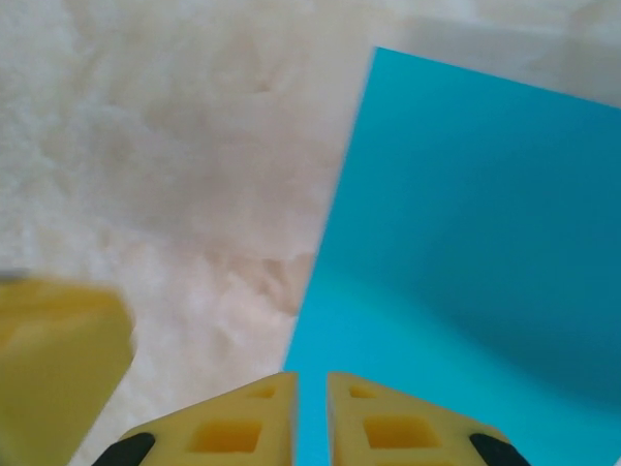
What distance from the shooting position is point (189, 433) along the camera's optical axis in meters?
0.06

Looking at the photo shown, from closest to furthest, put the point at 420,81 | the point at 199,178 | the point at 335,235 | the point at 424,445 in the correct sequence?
the point at 424,445
the point at 420,81
the point at 335,235
the point at 199,178

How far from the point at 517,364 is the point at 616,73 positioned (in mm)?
75

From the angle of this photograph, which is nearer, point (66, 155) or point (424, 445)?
point (424, 445)

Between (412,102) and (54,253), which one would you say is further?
(54,253)

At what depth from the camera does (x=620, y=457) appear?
96mm

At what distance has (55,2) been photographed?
0.794ft

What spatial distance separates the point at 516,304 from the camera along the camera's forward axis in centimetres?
10.7

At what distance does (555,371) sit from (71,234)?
26.9 centimetres

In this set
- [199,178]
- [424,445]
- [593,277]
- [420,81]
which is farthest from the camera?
[199,178]

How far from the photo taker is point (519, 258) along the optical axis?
10.5cm

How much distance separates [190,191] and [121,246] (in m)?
0.07

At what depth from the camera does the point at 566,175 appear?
0.10 meters

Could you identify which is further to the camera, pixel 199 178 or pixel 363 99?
pixel 199 178

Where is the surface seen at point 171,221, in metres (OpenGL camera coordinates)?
(-0.067, 0.005, -0.195)

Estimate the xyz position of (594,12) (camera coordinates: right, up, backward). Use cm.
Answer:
(6.5, 5.0, -9.2)

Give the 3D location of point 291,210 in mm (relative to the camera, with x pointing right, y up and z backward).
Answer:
(-7, 8, -151)

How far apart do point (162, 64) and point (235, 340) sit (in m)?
0.13

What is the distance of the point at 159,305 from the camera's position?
0.682 feet

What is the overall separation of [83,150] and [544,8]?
238 millimetres

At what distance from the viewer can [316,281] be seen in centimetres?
14.6

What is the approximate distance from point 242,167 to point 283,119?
0.090ft

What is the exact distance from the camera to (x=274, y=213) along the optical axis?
0.512 feet
